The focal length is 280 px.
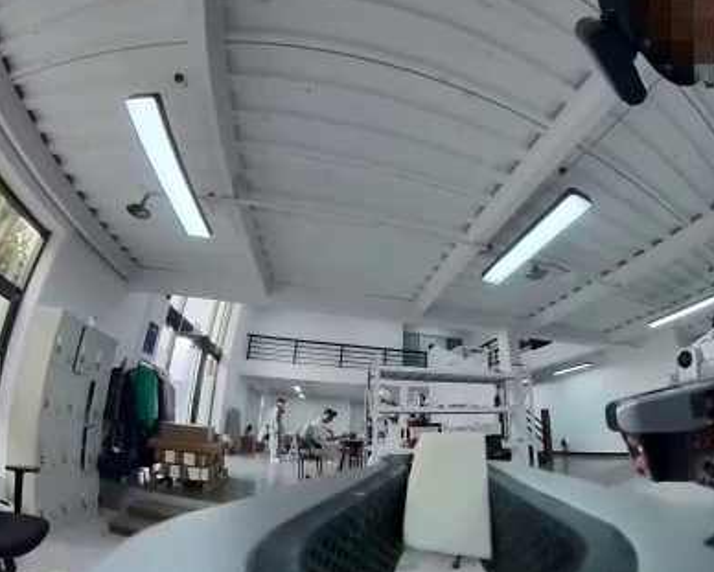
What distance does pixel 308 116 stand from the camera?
165.9 centimetres

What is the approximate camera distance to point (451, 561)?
1.605 metres

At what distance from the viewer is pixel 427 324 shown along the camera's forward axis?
3686mm

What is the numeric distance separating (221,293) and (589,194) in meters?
3.930

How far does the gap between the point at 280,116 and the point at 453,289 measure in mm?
2598

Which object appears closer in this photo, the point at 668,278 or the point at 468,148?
the point at 468,148

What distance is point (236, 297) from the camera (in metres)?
3.453

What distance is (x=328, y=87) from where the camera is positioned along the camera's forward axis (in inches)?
58.20

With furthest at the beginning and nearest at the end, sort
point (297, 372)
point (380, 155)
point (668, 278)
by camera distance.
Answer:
point (297, 372) > point (668, 278) > point (380, 155)

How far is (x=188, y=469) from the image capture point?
109.81 inches

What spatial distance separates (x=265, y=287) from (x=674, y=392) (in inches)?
137.74

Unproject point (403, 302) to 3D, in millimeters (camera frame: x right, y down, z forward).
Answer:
(627, 218, 3737)

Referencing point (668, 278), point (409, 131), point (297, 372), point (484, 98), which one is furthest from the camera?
point (297, 372)

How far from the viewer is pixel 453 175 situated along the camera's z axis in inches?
74.27

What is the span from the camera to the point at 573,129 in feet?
3.981

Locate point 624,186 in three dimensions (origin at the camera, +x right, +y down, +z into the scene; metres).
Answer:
(1.979, -0.879, 1.505)

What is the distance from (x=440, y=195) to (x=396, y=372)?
1.831 m

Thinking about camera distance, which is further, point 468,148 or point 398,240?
point 398,240

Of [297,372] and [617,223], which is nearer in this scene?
[617,223]

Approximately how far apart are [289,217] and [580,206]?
2273mm

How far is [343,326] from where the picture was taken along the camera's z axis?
656.9 centimetres

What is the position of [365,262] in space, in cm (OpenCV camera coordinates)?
(8.5, -25.9, 305.1)

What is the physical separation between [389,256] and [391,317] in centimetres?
106.6
